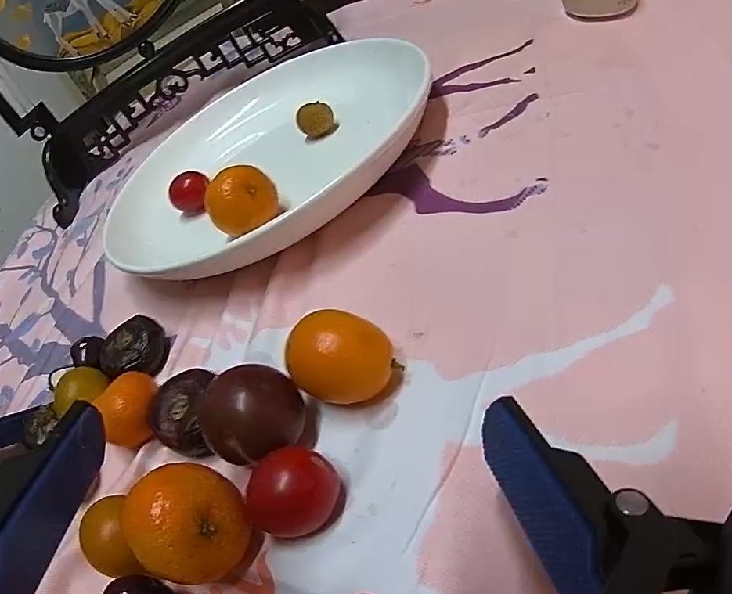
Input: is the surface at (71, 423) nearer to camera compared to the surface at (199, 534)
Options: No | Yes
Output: Yes
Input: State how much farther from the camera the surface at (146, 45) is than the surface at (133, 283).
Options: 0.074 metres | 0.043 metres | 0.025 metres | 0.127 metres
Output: 0.127 metres
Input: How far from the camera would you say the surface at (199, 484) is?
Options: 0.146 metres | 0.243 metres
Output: 0.146 metres
